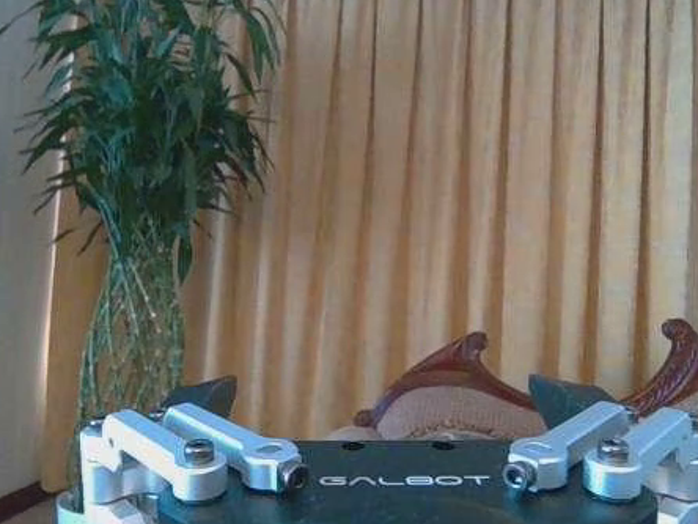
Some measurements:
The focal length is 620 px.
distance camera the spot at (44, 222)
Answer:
I'd estimate 102.0 in.
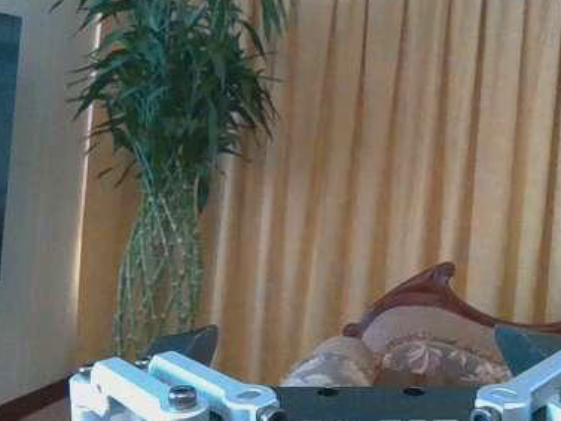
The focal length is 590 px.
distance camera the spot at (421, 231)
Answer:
I'd estimate 101.5 in.
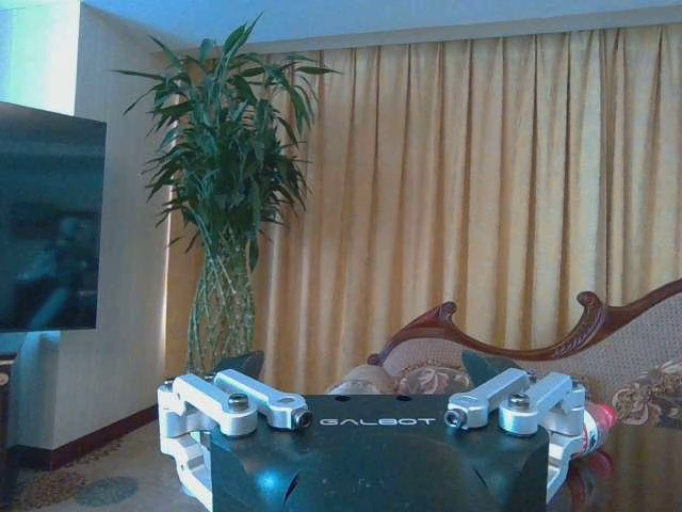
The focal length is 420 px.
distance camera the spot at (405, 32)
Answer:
I'd estimate 90.6 in.
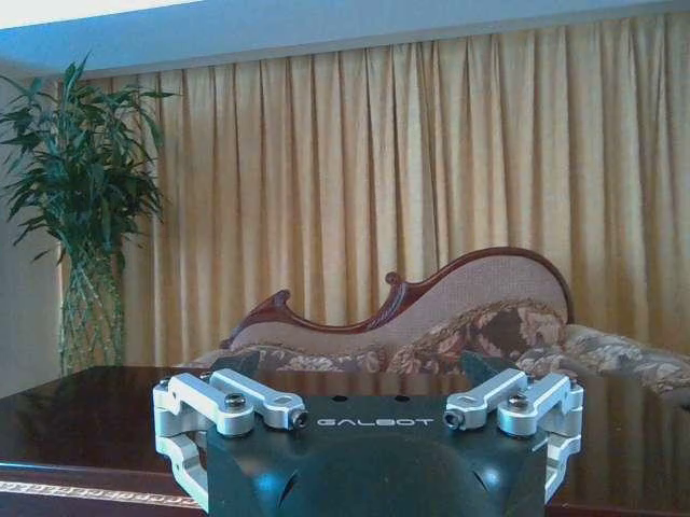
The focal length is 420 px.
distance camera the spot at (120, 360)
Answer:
I'd estimate 90.1 in.
